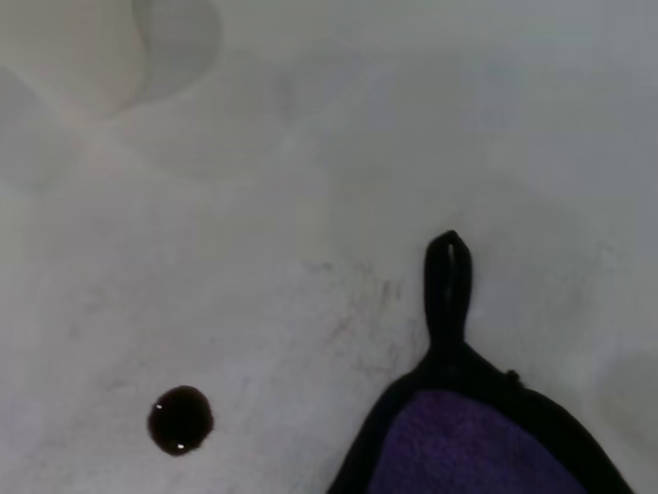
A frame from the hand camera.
**Does the spot at [259, 277] appear closer to the camera than the spot at [297, 70] in this picture? Reply YES or NO.**
YES

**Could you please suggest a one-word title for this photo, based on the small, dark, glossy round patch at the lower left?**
Spill

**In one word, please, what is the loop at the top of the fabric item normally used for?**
Hanging

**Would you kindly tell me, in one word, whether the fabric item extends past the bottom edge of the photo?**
Yes

